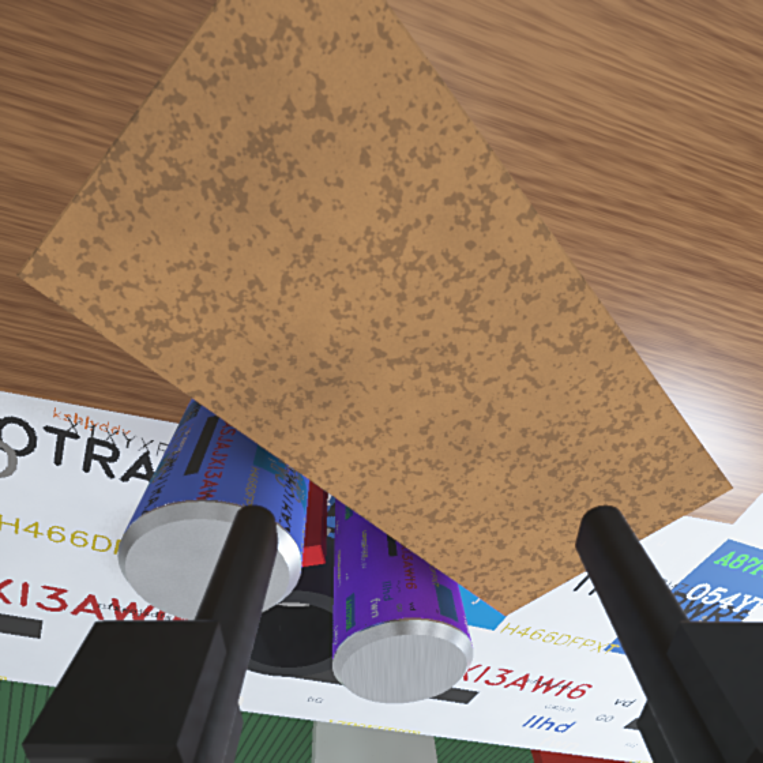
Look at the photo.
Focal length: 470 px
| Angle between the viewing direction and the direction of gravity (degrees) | 31 |
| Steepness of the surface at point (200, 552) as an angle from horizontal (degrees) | 0 |
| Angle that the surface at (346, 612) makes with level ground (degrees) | 90 |
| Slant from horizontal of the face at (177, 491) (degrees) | 90 |
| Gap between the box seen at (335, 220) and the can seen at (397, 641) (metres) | 0.007 |
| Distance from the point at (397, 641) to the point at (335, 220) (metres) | 0.173 |
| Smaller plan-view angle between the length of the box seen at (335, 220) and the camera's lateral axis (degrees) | 47 |
